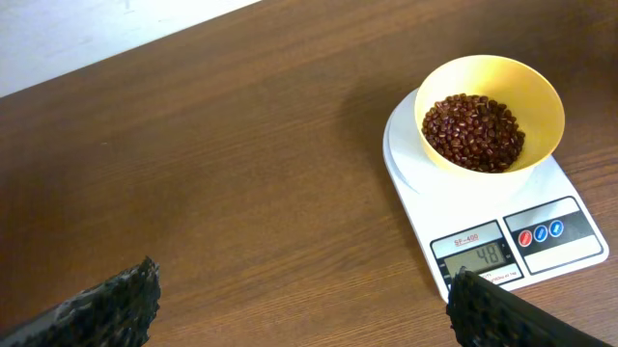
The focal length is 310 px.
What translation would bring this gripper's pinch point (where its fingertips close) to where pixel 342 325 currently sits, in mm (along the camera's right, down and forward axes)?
(33, 115, 212)

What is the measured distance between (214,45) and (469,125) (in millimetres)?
375

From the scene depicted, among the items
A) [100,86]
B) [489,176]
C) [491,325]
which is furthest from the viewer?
[100,86]

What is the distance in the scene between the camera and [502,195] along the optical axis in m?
0.296

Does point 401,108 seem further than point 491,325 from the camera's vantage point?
Yes

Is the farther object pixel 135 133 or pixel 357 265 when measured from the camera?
pixel 135 133

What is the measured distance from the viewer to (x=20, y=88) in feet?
1.682

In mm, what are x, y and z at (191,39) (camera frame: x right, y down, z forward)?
(-184, -212, 487)

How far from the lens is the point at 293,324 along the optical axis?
1.034 feet

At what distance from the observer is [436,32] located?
41.3 centimetres

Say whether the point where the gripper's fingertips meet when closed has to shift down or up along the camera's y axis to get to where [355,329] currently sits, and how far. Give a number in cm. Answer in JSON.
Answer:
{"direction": "down", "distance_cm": 11.8}

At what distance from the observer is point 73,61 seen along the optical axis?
19.52 inches

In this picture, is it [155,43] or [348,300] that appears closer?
[348,300]

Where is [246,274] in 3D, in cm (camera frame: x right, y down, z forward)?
(-6.8, 10.9, 34.2)

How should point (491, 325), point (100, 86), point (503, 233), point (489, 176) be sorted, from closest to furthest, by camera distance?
point (491, 325)
point (489, 176)
point (503, 233)
point (100, 86)

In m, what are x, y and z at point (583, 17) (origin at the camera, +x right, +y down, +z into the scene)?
(0.339, -0.193, 0.384)

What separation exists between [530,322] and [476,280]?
0.86 inches

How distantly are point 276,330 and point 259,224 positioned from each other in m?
0.113

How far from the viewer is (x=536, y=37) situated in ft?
1.265

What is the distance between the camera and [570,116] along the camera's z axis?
0.343 metres

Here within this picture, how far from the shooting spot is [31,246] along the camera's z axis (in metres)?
0.402

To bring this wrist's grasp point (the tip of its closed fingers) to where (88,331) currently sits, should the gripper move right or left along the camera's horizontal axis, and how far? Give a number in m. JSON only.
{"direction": "left", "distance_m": 0.046}

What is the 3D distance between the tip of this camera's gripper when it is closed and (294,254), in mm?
251

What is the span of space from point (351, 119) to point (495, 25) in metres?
0.226

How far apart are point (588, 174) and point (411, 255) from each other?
19.9 centimetres

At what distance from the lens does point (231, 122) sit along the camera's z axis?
417 millimetres

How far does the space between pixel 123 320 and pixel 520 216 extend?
0.328 m
